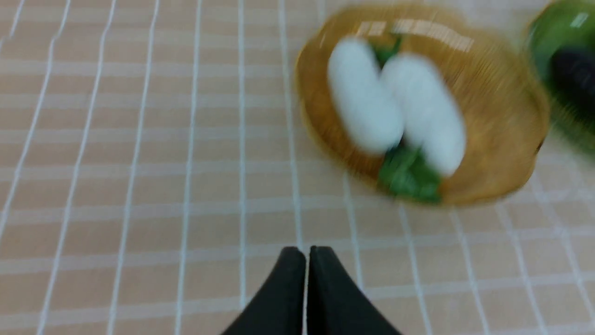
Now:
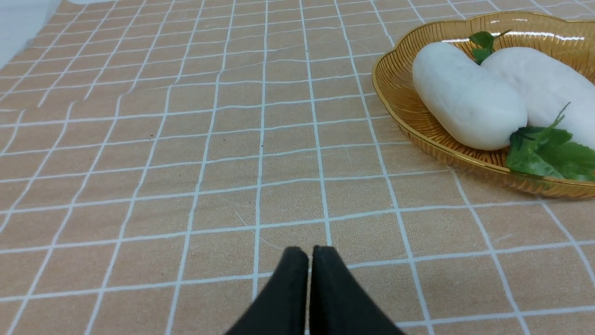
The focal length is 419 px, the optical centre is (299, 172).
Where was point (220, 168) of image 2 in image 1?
[155, 142]
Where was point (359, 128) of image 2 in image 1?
[279, 111]
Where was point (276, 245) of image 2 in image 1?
[201, 223]
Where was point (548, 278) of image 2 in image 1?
[386, 260]
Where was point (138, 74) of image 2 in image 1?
[66, 12]
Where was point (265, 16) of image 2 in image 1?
out of view
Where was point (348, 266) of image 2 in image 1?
[255, 244]
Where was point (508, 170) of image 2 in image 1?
[377, 182]
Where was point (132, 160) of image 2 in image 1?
[72, 126]
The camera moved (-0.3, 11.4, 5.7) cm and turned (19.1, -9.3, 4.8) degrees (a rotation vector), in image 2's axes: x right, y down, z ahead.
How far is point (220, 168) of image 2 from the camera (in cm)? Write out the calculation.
Match in image 1: (155, 142)
Lens distortion: small
Corrected for the turn = (155, 142) rotated by (-19.1, 9.3, -4.8) degrees = (228, 292)
Parallax in y = 292 - 168 = 124 px
Pixels from centre = 292 - 172 = 120 px
Depth = (focal length * move down - pixels from centre * move ahead) / parallax = (419 * 11.4 - 120 * 5.7) / 124 = (4776.6 - 684) / 124 = 4092.6 / 124 = 33.0 cm
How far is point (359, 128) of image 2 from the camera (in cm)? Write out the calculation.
Match in image 1: (279, 111)
Lens distortion: small
Corrected for the turn = (279, 111) rotated by (-19.1, 9.3, -4.8) degrees = (349, 251)
Parallax in y = 251 - 128 = 123 px
Pixels from centre = 251 - 172 = 79 px
Depth = (focal length * move down - pixels from centre * move ahead) / parallax = (419 * 11.4 - 79 * 5.7) / 123 = (4776.6 - 450.3) / 123 = 4326.3 / 123 = 35.2 cm
